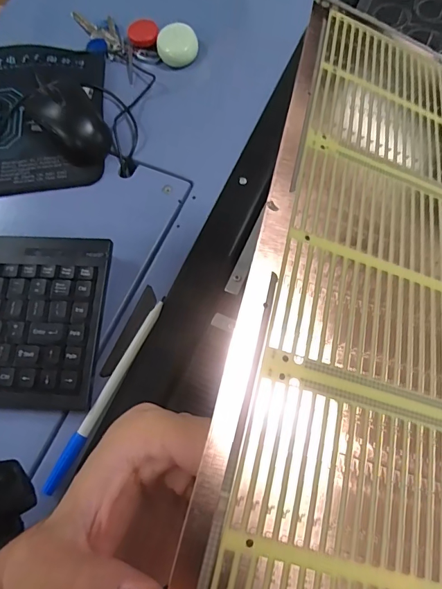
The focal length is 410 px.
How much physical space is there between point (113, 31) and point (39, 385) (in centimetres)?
45.4

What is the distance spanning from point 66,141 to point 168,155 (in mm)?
104

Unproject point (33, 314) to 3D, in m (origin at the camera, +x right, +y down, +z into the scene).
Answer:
(-0.156, 0.016, 0.338)

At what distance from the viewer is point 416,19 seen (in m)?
0.474

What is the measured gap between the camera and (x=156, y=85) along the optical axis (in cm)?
47.4

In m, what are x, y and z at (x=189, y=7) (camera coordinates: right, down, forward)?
(-0.041, -0.369, 0.522)

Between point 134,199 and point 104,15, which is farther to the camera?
point 104,15

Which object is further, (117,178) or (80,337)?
(117,178)

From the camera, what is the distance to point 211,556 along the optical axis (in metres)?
0.102

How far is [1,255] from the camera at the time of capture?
35.9 cm

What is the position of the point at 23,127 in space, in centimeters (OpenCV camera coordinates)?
(-21.5, -18.1, 44.1)

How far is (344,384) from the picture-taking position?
0.408ft

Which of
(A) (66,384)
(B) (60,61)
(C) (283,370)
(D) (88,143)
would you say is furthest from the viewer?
(B) (60,61)

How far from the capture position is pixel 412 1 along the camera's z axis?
0.482 meters

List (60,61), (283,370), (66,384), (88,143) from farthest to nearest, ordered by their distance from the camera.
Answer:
(60,61), (88,143), (66,384), (283,370)

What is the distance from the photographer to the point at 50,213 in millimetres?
410

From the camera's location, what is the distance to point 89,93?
45.1 centimetres

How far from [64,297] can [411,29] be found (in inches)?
19.10

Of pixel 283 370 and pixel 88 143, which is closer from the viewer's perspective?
pixel 283 370

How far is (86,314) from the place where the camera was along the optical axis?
33.8cm

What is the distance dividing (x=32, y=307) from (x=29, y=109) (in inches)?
8.97

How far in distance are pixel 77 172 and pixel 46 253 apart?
0.105 m

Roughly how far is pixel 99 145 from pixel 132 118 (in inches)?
1.92
